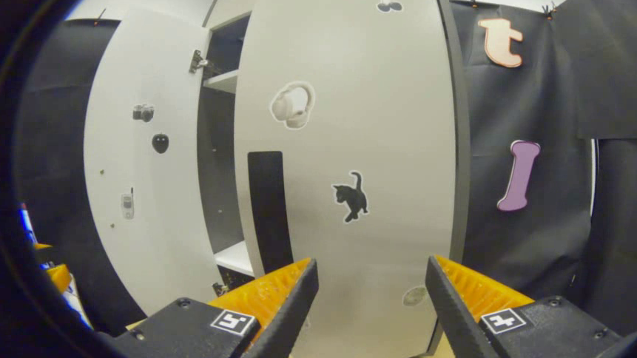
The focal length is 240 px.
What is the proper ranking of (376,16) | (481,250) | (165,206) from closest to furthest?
(376,16) → (165,206) → (481,250)

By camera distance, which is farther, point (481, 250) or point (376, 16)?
point (481, 250)

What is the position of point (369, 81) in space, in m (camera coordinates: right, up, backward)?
(0.057, 0.133, -0.259)

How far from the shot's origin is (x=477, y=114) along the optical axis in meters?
0.652

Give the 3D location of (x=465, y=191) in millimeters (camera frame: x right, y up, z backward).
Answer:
(184, -21, -258)

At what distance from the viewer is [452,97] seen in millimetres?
240

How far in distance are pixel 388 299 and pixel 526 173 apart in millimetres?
744

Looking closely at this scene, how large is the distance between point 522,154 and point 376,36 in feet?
2.450

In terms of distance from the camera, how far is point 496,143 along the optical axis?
0.639m

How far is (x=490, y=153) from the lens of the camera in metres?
0.654

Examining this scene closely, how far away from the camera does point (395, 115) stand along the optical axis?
0.851 feet

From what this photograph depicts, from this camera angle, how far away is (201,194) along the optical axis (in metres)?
0.476

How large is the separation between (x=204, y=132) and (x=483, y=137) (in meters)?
0.837

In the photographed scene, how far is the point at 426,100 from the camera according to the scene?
0.815 ft

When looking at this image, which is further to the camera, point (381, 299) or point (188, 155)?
point (188, 155)

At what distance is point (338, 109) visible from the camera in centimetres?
27.1

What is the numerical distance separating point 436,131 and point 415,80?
0.077 m
